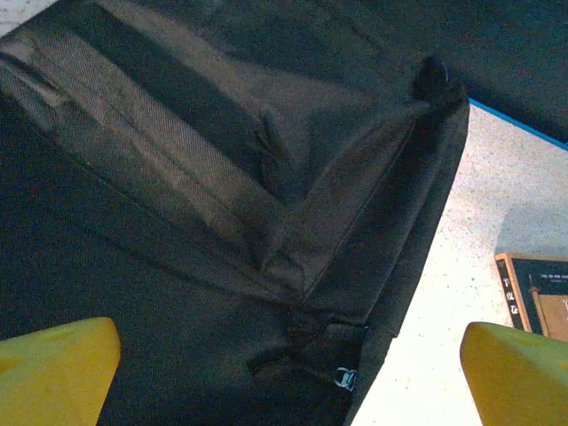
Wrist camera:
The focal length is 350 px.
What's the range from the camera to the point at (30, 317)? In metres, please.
0.178

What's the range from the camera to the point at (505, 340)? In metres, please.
0.077

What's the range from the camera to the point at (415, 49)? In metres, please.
0.298

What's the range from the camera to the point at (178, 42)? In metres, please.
0.211

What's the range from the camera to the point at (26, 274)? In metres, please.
0.184

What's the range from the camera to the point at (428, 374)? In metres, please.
0.287

